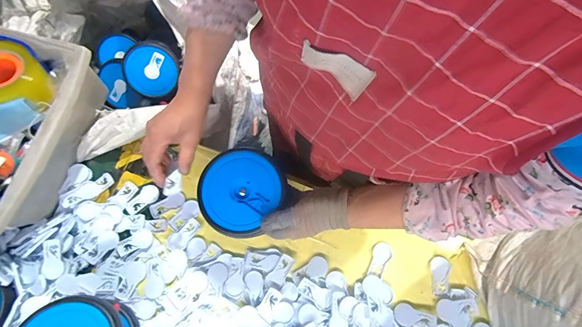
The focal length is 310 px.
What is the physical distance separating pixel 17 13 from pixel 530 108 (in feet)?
3.496

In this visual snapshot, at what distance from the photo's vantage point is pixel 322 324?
494mm

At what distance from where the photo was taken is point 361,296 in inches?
20.33

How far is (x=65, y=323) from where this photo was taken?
0.403 metres

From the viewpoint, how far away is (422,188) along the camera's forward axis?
0.376 meters

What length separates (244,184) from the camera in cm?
46.7

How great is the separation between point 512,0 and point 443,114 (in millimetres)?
84

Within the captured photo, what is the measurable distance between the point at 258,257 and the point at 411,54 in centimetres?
42.6

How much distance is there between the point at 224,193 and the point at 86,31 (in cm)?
97.4

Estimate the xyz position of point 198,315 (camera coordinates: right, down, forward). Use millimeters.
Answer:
(-155, 253, 517)

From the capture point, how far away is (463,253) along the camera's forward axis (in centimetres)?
53.0

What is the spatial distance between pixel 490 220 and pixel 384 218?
0.112m

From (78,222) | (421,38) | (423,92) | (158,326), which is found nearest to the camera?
(421,38)

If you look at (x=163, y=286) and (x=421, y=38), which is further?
(x=163, y=286)

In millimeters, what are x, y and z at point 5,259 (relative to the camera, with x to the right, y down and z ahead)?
(-476, 160, 517)

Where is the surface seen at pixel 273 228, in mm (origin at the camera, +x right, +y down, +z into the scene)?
(-24, 91, 436)

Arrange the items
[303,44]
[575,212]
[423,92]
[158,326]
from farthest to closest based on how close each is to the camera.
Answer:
[158,326]
[575,212]
[303,44]
[423,92]

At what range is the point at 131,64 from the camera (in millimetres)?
737

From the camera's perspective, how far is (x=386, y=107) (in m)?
0.252

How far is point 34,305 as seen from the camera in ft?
1.657

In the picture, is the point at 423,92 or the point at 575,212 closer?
the point at 423,92

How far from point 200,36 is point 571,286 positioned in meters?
0.555

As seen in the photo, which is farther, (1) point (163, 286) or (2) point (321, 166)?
(1) point (163, 286)
